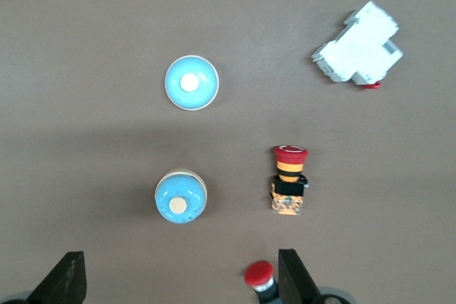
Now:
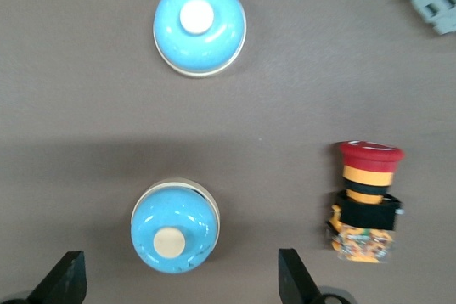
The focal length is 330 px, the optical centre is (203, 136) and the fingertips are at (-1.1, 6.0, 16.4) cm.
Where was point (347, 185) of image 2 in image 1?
[279, 172]
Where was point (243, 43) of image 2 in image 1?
[217, 91]
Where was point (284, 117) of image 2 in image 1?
[243, 132]
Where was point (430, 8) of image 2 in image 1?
[325, 69]
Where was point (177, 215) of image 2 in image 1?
[182, 191]
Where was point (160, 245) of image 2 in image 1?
[173, 207]
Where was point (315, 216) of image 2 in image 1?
[262, 190]
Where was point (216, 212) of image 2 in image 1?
[204, 189]
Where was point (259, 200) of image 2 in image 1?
[229, 181]
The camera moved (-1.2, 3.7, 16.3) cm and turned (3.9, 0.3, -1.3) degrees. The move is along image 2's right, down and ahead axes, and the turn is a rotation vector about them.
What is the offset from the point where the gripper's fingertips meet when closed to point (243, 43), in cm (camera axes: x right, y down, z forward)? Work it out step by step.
Same point in image 1: (217, 91)
Lens distortion: small
With the camera's turn undone = (217, 91) rotated by (-3.9, -0.3, 1.3) degrees = (216, 114)
Parallax in y = 114 - 43 = 71 px
Pixels from centre = 114 - 136 = -22 px
Depth = (focal length * move down - pixels from centre * move ahead) / parallax = (330 * 3.7 - (-22) * 16.3) / 71 = (1221 - (-358.6)) / 71 = 1579.6 / 71 = 22.2 cm
Right of the camera = (x - centre x) * depth / focal length = (243 - 203) * 22.2 / 330 = 2.7 cm
Down from the camera = (y - centre y) * depth / focal length = (43 - 136) * 22.2 / 330 = -6.3 cm
Offset = (right, down, depth) - fingertips = (2.7, -6.3, 22.2) - (-1.1, 6.0, 16.4) = (3.8, -12.3, 5.8) cm
If I closed now, would that point be between the fingertips? no
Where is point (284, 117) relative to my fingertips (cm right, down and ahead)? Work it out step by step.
Same point in image 1: (243, 132)
Lens distortion: small
With the camera's turn undone = (243, 132) rotated by (-3.9, -0.3, 1.3) degrees = (241, 155)
Parallax in x = 241 - 284 = -43 px
Pixels from centre = 241 - 203 = 38 px
Depth = (focal length * move right - pixels from centre * move ahead) / parallax = (330 * (-1.2) - 38 * 16.3) / (-43) = (-396 - 619.4) / (-43) = -1015.4 / (-43) = 23.6 cm
Right of the camera = (x - centre x) * depth / focal length = (284 - 203) * 23.6 / 330 = 5.8 cm
Down from the camera = (y - centre y) * depth / focal length = (117 - 136) * 23.6 / 330 = -1.4 cm
Offset = (right, down, depth) - fingertips = (5.8, -1.4, 23.6) - (-1.1, 6.0, 16.4) = (6.9, -7.4, 7.2) cm
If I closed now, would that point be between the fingertips? no
